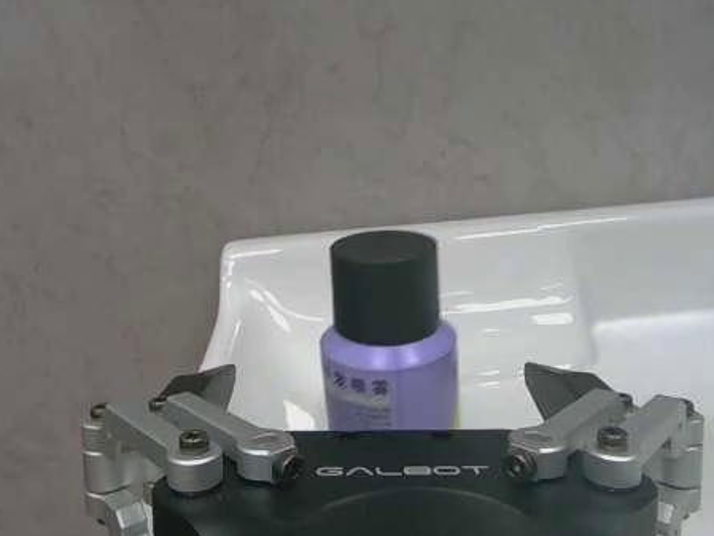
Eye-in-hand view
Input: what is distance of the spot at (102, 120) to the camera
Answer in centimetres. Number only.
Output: 37.8
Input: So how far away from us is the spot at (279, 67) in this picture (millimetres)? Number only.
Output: 370
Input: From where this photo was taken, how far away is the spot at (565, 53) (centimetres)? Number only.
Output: 37.3
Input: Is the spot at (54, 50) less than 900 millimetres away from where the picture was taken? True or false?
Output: true
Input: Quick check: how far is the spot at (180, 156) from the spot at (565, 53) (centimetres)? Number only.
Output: 24.5
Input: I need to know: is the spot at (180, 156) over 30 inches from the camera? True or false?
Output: false
